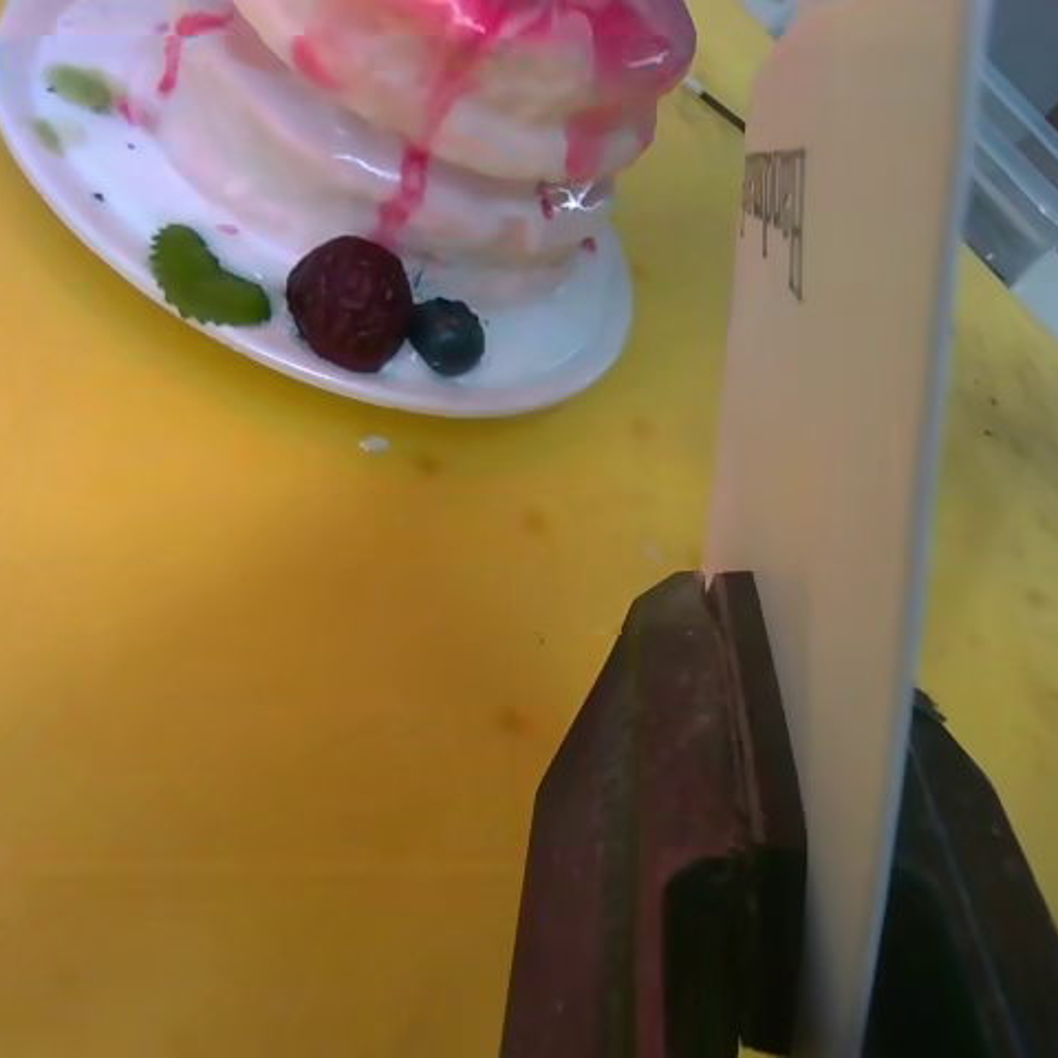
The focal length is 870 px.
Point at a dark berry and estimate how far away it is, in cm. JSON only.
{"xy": [351, 292], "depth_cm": 13.0}
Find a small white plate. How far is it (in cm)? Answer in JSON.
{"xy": [115, 192], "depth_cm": 13.0}
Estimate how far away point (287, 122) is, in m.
0.127
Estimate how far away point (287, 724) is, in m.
0.113
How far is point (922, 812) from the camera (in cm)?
6.2
